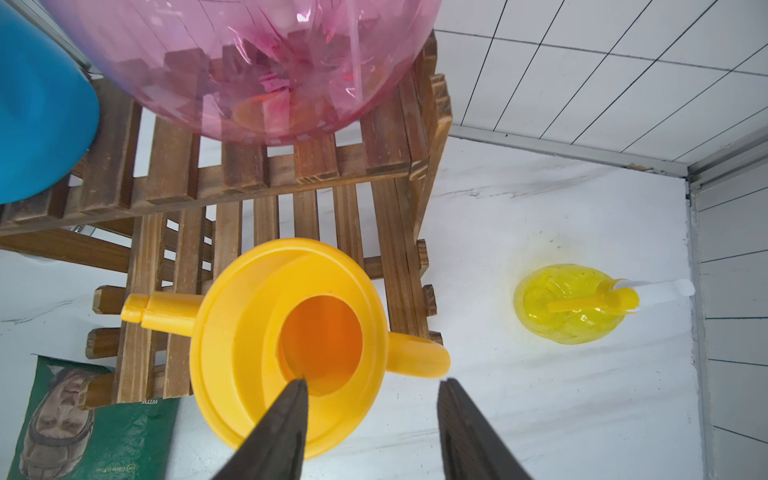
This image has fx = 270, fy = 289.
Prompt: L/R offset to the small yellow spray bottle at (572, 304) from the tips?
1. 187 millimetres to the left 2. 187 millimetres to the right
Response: 2

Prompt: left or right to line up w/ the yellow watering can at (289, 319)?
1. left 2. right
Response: 1

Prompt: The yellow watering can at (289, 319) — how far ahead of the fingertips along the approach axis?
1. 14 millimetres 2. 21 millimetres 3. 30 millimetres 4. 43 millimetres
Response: 4

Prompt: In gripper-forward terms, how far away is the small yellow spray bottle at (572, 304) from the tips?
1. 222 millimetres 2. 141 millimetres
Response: 2

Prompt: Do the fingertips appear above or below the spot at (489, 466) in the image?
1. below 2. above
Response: 2

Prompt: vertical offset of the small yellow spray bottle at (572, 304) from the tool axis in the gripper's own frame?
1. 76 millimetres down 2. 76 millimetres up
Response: 1

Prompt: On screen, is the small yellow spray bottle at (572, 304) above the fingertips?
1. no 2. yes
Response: 2

